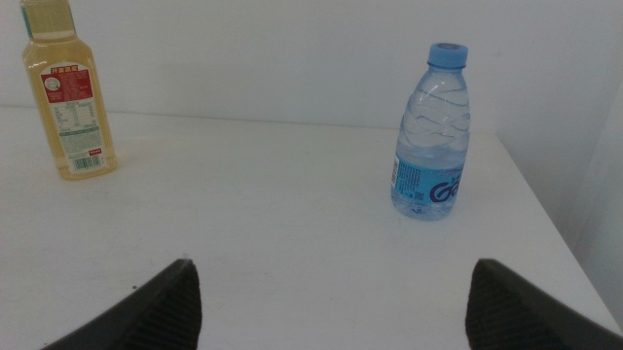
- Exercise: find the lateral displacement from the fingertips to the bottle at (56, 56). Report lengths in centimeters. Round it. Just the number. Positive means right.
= -25
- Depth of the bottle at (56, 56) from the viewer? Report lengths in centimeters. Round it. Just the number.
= 41
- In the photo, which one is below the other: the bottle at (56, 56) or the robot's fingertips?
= the robot's fingertips
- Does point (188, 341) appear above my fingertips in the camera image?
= no
